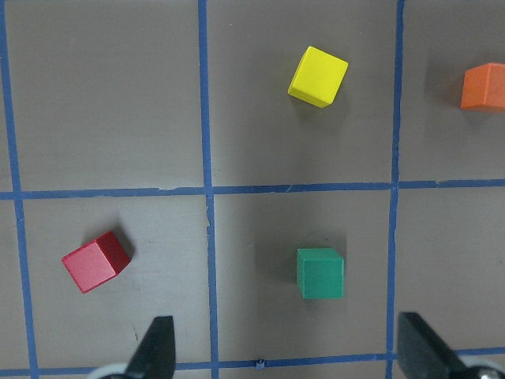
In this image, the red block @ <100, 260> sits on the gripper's left.
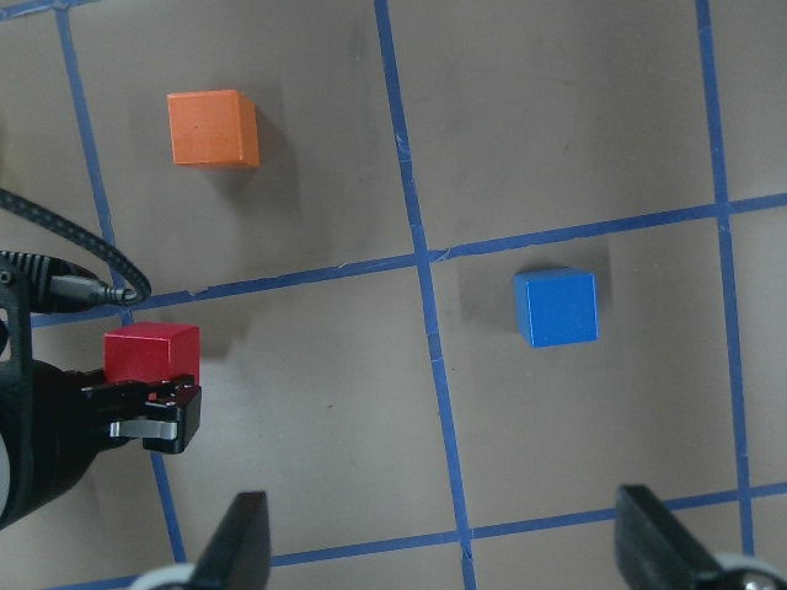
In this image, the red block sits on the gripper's left.
